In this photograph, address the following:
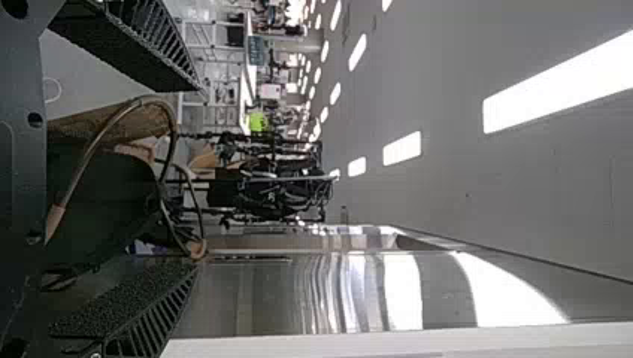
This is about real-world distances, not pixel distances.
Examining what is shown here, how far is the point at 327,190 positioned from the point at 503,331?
1903 mm

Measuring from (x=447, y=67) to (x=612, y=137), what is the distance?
1.785 m

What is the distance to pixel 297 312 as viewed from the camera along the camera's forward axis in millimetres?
840

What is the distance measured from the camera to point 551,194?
1916mm

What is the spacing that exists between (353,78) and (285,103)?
7.814 feet

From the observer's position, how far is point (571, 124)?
5.982 feet

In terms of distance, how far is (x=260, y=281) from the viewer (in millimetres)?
1171

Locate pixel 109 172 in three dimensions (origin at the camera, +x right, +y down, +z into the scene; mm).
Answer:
(-630, -16, 978)

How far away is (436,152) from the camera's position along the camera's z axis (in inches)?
128.15

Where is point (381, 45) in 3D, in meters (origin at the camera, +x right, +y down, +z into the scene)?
(0.976, -1.999, 4.874)

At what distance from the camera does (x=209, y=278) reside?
1.200m

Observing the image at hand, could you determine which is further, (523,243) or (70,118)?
(523,243)

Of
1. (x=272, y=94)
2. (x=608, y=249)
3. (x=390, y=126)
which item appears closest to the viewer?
(x=608, y=249)

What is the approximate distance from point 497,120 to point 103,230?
250.7cm

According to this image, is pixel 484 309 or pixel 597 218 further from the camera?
pixel 597 218

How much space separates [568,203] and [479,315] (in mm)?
1414

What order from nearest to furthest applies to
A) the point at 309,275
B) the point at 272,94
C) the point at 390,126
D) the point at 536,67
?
the point at 309,275
the point at 536,67
the point at 390,126
the point at 272,94

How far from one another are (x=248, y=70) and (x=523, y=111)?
9.431ft

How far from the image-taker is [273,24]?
6.764 metres

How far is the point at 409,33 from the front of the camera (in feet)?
13.050

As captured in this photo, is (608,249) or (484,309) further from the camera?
(608,249)

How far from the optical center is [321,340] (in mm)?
662

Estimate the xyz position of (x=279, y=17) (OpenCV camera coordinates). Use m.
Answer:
(-0.768, -3.354, 6.725)
